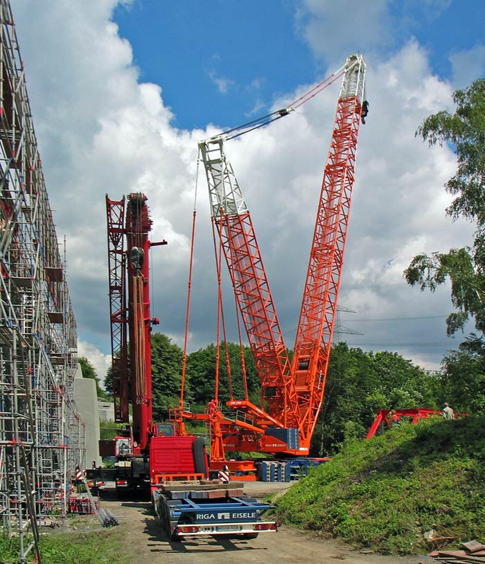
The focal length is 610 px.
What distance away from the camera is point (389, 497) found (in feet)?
44.0

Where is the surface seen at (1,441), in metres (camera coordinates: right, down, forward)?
(-4.40, 2.91, 11.16)

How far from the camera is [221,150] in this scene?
39781 millimetres

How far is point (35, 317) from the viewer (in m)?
16.9

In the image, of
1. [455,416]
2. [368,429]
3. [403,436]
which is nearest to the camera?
[403,436]

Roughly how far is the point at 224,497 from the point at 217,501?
259mm

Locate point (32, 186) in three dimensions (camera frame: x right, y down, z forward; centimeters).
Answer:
(-596, -273, 1742)

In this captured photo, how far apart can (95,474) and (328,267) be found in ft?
68.0

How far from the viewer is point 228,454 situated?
43.8 m

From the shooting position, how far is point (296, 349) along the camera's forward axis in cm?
4203

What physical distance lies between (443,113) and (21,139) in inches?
575

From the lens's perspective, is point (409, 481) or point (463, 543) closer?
point (463, 543)

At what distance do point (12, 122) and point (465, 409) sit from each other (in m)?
18.0

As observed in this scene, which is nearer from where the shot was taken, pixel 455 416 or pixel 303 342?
pixel 455 416

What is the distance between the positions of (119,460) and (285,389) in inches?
700

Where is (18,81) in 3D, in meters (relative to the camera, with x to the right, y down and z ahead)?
(-5.48, -4.90, 14.96)

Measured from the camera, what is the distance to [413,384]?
55344 millimetres

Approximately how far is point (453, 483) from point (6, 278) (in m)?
11.0

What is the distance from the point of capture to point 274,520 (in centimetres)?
1588

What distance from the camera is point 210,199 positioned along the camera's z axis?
1591 inches

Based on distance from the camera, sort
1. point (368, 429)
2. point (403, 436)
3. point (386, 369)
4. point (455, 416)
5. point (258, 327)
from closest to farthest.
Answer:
point (403, 436) < point (455, 416) < point (258, 327) < point (368, 429) < point (386, 369)

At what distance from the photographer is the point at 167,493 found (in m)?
14.5

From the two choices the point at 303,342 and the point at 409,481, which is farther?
the point at 303,342
